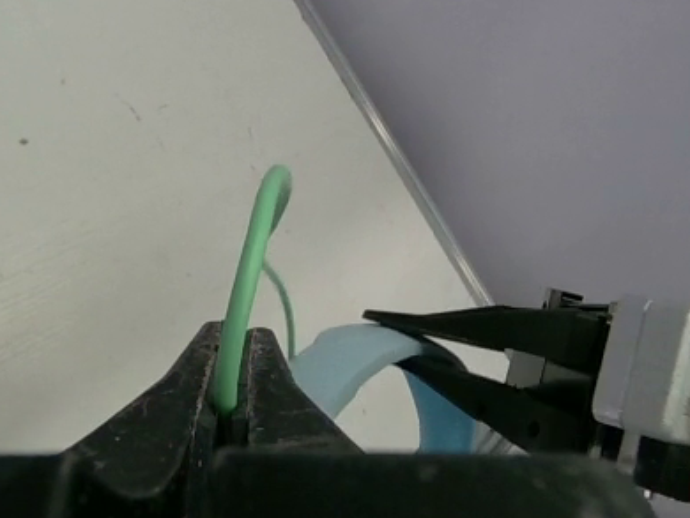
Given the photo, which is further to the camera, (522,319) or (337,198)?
(337,198)

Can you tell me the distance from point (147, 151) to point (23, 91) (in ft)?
0.392

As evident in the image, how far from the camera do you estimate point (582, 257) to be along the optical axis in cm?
83.4

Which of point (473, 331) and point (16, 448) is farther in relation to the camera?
point (16, 448)

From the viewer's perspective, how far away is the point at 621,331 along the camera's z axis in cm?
23.4

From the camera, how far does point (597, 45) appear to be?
2.370 feet

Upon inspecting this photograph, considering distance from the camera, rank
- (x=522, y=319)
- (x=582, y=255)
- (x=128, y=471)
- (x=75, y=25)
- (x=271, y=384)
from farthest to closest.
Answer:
(x=582, y=255) → (x=75, y=25) → (x=522, y=319) → (x=271, y=384) → (x=128, y=471)

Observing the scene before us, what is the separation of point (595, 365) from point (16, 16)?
556 mm

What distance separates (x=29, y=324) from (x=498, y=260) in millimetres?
583

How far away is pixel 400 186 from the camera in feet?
2.750

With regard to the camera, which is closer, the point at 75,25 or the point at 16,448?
the point at 16,448

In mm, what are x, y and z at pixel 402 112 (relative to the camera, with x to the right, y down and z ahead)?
(70, -183, 881)

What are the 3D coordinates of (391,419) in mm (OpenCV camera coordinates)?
(47, 165, 723)

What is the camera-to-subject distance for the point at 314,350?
0.323 metres

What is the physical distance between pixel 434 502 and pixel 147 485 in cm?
4.0

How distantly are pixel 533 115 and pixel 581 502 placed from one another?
0.800 m

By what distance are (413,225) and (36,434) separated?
0.486 metres

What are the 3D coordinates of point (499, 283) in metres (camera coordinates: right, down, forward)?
(0.195, 0.032, 0.915)

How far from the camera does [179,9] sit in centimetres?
70.4

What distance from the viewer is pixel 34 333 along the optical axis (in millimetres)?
518

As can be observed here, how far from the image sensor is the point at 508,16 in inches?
29.84

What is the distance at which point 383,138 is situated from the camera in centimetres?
85.1

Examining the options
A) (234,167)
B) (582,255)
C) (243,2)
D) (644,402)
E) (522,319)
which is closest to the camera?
(644,402)
